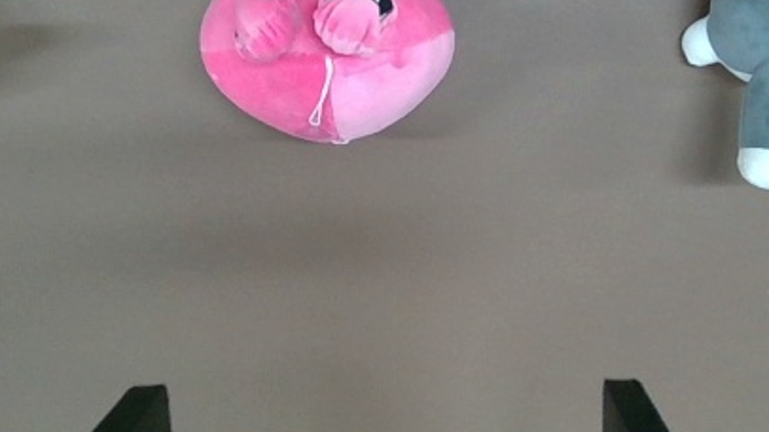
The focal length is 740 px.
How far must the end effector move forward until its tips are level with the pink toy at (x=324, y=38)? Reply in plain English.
The fingertips would come level with the pink toy at (x=324, y=38) after a forward move of 30.5 centimeters.
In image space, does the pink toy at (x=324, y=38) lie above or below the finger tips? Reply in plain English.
In the image, the pink toy at (x=324, y=38) is above the finger tips.
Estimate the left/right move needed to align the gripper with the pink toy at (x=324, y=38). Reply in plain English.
The lateral offset of the pink toy at (x=324, y=38) from the gripper fingertips is 5.6 centimeters to the left.
